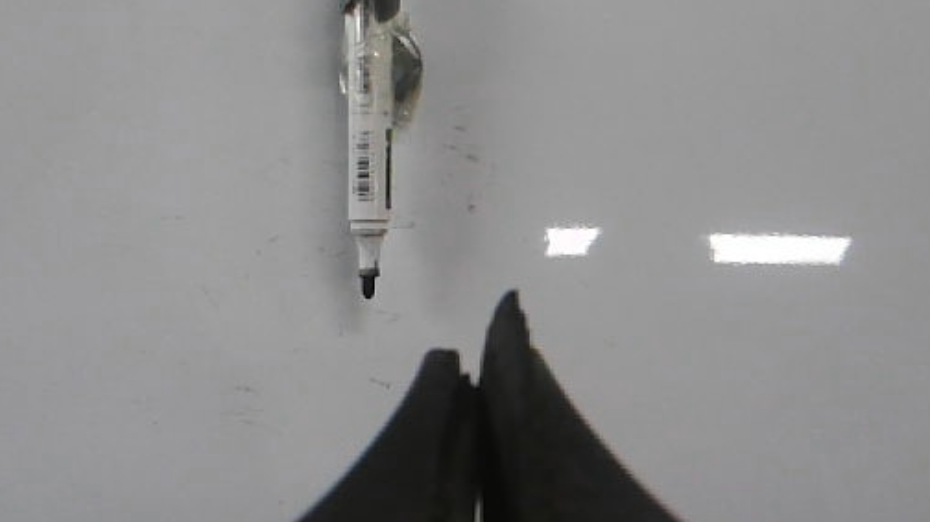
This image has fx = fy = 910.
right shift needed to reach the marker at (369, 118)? No
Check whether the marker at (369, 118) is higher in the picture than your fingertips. Yes
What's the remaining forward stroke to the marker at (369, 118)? Approximately 20.0 cm
